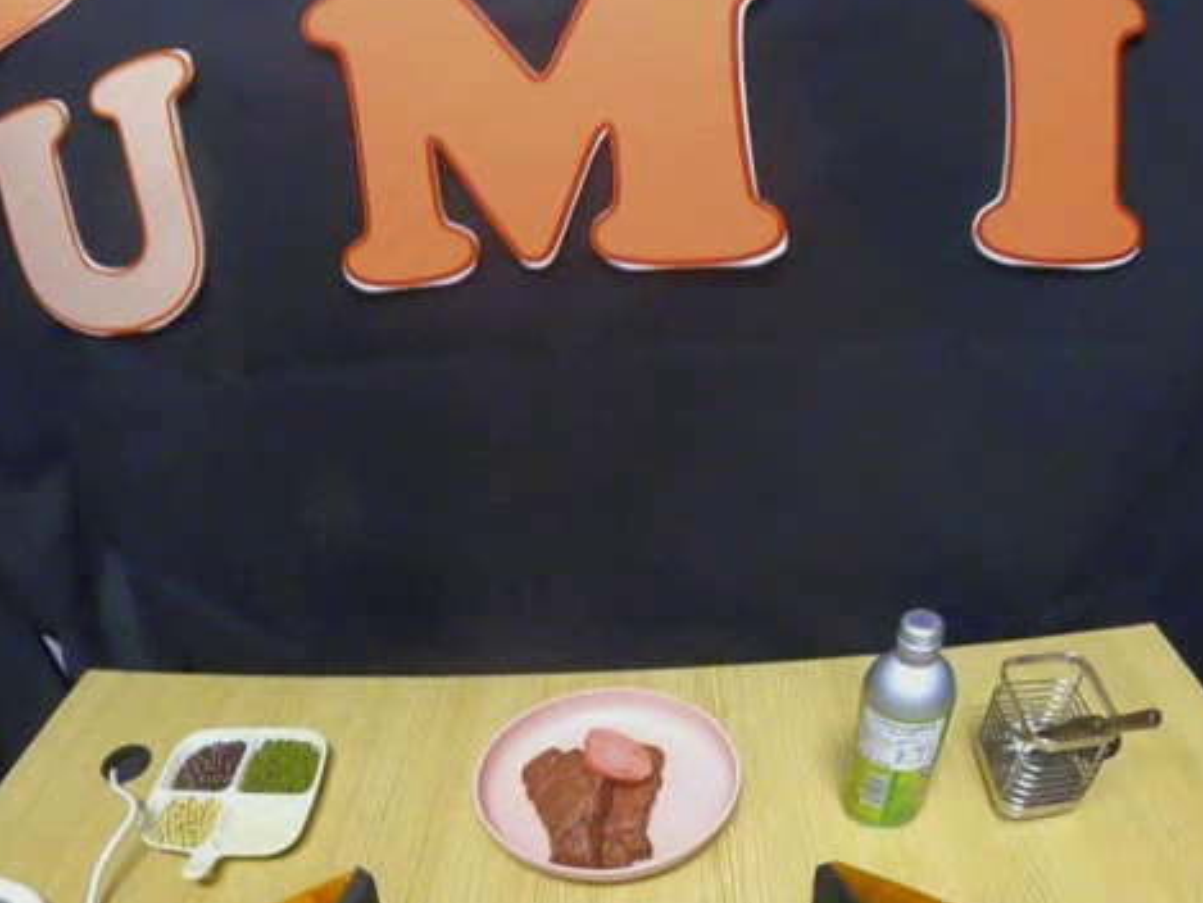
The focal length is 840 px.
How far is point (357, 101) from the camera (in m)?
0.59
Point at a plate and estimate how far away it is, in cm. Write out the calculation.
Position in the image: (704, 773)
Endpoints: (475, 784), (737, 784)
Apparent span = 737 - 475 = 262 px
Real span ~ 20.7 cm
Depth = focal length * real span / apparent span = 840 * 20.7 / 262 = 66.4 cm
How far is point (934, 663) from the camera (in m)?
0.49
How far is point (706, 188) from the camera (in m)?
0.61
